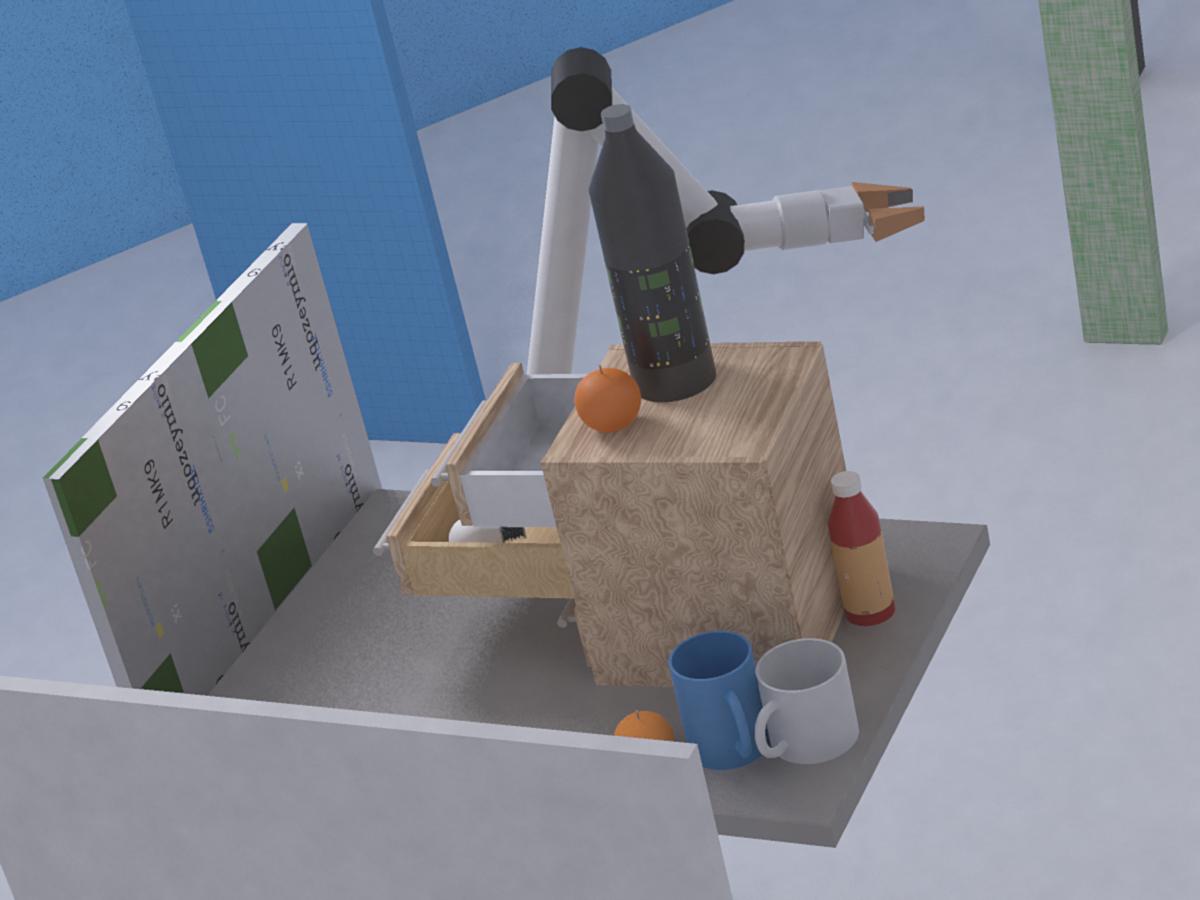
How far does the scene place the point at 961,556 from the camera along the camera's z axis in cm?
310.3

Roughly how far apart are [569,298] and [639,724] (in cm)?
51.5

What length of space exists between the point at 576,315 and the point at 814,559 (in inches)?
15.93

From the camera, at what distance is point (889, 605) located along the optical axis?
302.6 centimetres

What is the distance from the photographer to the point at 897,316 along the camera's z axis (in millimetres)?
5056

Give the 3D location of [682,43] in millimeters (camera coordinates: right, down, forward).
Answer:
(181, -892, 6298)

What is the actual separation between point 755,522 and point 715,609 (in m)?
0.125

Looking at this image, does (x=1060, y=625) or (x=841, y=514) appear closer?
(x=841, y=514)

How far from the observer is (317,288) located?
3.338 m

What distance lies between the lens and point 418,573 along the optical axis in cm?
305.2

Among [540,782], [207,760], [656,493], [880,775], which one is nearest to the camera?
[540,782]

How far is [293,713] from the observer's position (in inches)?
102.17

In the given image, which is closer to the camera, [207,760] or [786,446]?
[207,760]

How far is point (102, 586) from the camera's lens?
2.983m

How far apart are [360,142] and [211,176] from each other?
1.041 feet

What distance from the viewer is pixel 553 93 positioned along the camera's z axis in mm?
2986

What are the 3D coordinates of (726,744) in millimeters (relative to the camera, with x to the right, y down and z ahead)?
(126, 292, 2849)
